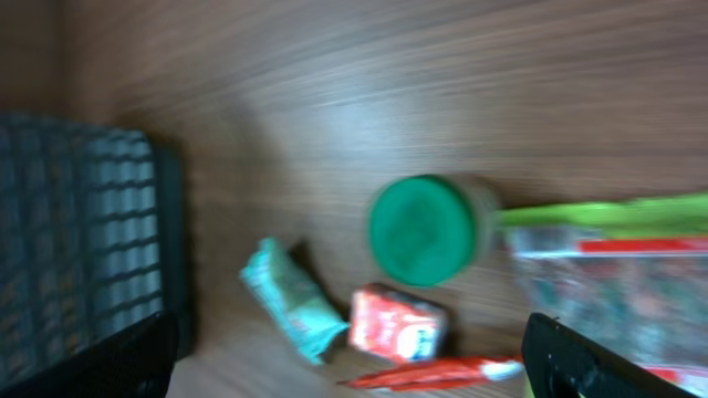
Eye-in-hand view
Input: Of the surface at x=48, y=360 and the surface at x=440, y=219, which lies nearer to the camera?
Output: Pretty sure it's the surface at x=440, y=219.
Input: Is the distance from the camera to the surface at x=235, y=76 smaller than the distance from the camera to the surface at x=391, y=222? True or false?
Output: false
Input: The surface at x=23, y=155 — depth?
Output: About 33.8 centimetres from the camera.
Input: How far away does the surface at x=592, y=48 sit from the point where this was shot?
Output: It's 22.3 centimetres away.
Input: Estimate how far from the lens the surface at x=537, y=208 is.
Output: 24.4 centimetres from the camera.
